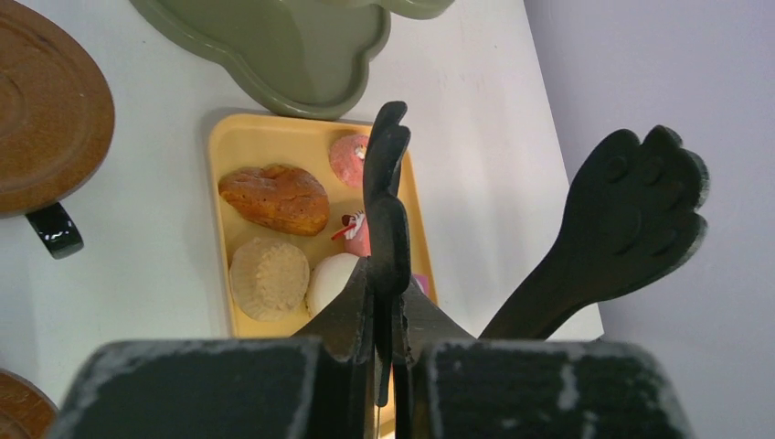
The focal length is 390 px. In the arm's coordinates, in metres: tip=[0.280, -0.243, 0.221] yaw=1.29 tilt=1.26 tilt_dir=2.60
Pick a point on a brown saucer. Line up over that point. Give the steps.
Brown saucer: pixel (46, 110)
Where the gripper would land: (216, 303)
Offset right in the picture ≈ -0.117 m
Offset up in the picture ≈ 0.080 m
Picture right, in the arm's axes = (cos(yaw), sin(yaw)) = (cos(1.29), sin(1.29)) = (0.277, 0.961)
Picture up, in the arm's axes = (-sin(yaw), cos(yaw)) = (-0.961, 0.277)
Move = offset right × picture right + offset up × picture up = -0.117 × (0.277, 0.961) + 0.080 × (-0.961, 0.277) = (-0.109, -0.090) m
Goal = tip + move = (0.280, -0.243) + (-0.109, -0.090) = (0.171, -0.333) m
Length of the move = √((-0.109)² + (-0.090)²) = 0.141 m
Already lined up (within 0.02 m)? 0.141 ≥ 0.02, so no
